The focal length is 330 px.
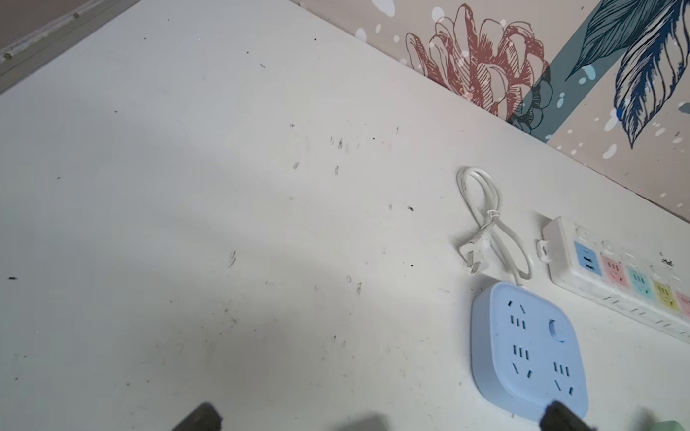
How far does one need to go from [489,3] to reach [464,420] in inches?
19.57

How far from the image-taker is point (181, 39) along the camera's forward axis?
0.361 m

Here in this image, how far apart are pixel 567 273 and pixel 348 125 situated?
0.938 feet

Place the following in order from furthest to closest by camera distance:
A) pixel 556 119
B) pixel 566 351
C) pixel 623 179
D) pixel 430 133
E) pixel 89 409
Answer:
1. pixel 623 179
2. pixel 556 119
3. pixel 430 133
4. pixel 566 351
5. pixel 89 409

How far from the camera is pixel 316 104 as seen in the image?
38.2 centimetres

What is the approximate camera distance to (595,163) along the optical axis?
23.06 inches

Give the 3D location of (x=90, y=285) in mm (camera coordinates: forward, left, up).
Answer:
(215, 151, -40)

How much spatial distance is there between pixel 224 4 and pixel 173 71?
0.142 meters

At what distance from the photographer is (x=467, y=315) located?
0.293m

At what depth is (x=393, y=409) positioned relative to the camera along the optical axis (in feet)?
0.748

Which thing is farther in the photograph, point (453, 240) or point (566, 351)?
point (453, 240)

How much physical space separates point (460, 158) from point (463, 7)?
0.719 feet

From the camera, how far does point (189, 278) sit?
0.771 ft

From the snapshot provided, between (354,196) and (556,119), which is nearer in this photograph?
(354,196)

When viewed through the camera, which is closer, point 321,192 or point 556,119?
point 321,192

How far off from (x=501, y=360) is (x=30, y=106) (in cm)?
39.0

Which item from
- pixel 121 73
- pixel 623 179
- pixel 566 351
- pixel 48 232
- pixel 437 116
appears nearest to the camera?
pixel 48 232

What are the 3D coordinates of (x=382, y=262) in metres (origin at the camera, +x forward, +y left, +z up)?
(0.294, -0.035, -0.040)

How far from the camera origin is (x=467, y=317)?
292 millimetres

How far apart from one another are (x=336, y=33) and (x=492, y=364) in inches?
17.14

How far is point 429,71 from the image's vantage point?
54.3 centimetres

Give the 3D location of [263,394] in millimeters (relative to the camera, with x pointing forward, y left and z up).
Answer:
(210, 50, -105)

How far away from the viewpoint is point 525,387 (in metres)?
0.236
